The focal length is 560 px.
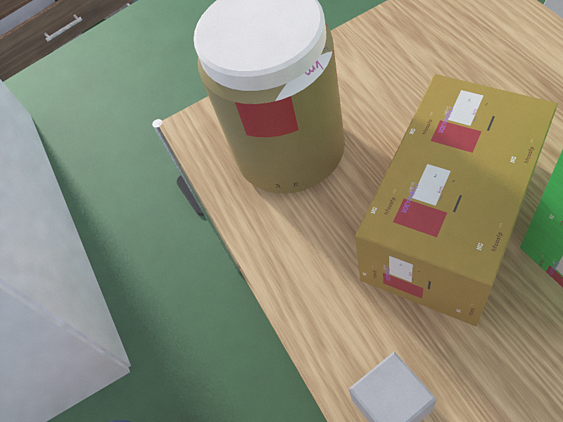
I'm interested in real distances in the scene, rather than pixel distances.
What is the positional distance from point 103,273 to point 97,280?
0.012 metres

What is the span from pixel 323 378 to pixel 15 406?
40.6 cm

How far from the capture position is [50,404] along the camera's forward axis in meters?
0.613

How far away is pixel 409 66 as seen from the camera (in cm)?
43.5

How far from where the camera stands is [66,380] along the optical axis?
0.591 metres

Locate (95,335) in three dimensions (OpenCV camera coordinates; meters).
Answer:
(-0.195, 0.131, 0.587)

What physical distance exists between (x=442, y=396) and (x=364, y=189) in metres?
0.143

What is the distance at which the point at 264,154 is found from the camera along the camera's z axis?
0.351 m

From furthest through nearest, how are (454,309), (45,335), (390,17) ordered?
(45,335)
(390,17)
(454,309)

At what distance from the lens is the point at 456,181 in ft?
1.003

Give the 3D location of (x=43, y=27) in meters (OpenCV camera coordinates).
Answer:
(-0.723, -0.558, 1.701)

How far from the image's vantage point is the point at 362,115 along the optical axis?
0.419 metres

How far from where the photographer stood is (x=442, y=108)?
1.089 feet

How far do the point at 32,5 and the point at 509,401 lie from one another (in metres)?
1.986

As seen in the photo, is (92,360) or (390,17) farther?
(92,360)

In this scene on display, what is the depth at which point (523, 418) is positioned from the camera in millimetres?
298

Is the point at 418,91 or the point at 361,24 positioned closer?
the point at 418,91
